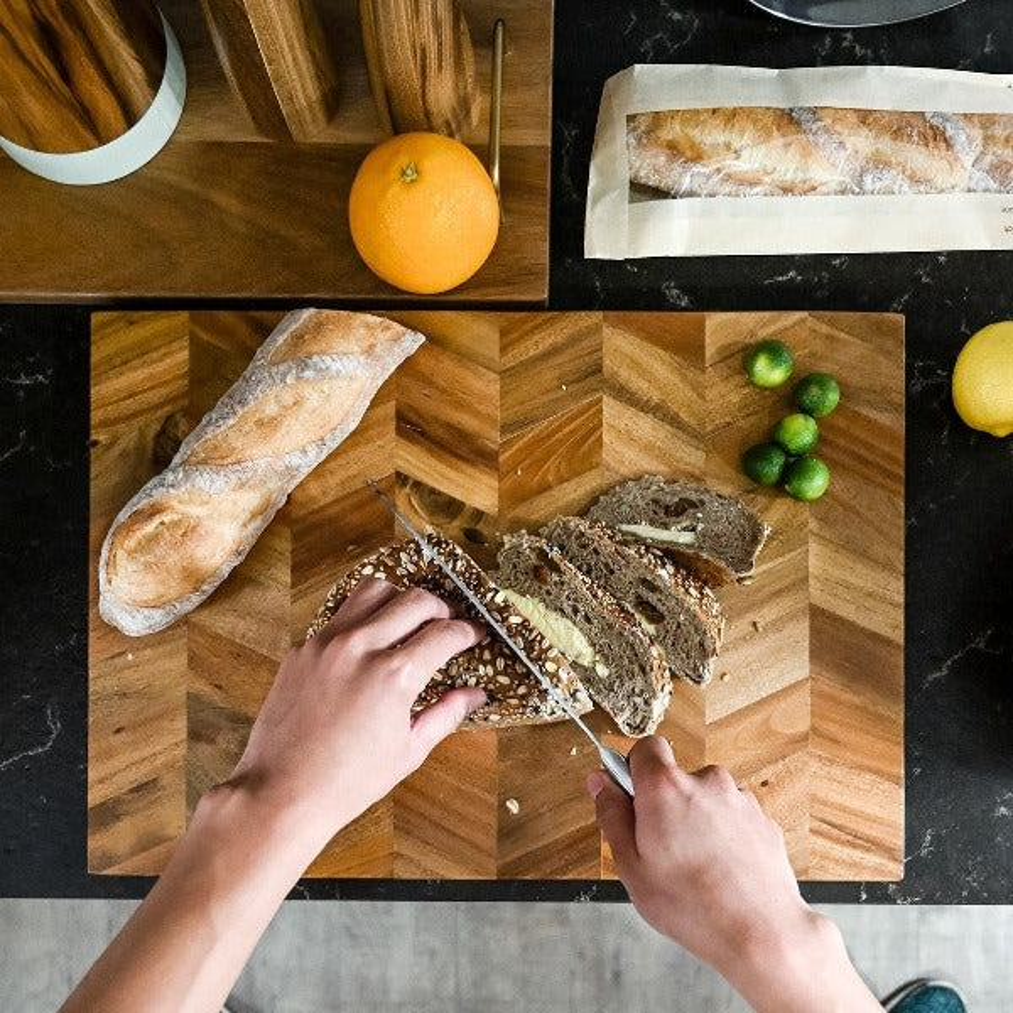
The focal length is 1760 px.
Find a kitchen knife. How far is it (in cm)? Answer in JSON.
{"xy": [498, 630], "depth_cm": 92.3}
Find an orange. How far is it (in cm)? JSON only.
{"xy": [422, 211], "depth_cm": 88.0}
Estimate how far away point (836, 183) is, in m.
0.98
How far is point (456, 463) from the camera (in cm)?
98.7
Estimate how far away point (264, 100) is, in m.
0.92
